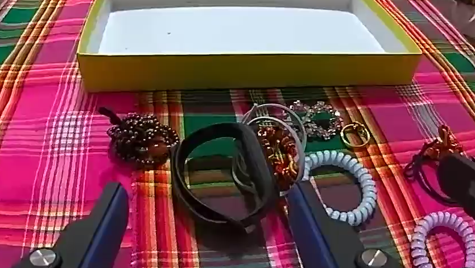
Q1. From the camera's view, does the open-topped yellow-green box located at (169, 31) sit to the right or to the left of the black wristband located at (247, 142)?
1: left 2: right
A1. 1

Q2. Is the black wristband narrow enough to fit between gripper fingers opened all the way to 0.1 meters?
1: No 2: Yes
A2. 2

Q3. Relative to the black wristband, is the open-topped yellow-green box located at (169, 31) closer to or farther from the camera?
1: closer 2: farther
A3. 2

